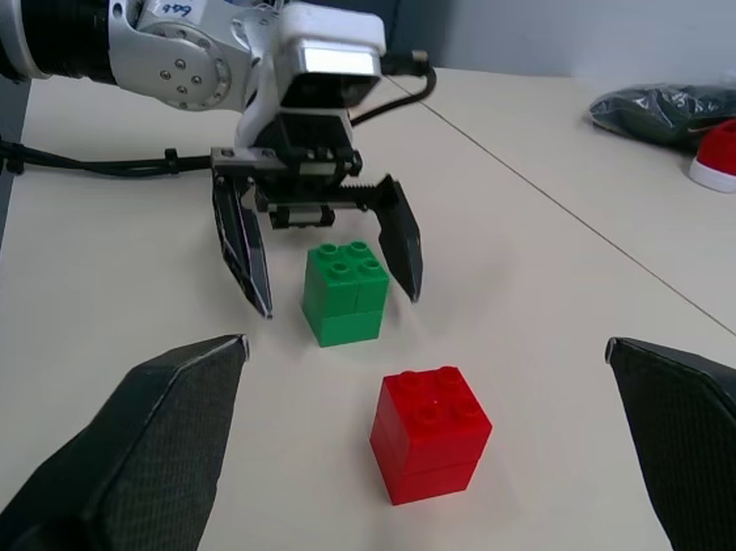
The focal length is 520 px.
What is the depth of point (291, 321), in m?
0.255
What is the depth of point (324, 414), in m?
0.213
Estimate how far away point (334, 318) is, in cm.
23.5
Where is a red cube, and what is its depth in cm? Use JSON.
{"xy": [430, 432], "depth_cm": 16.7}
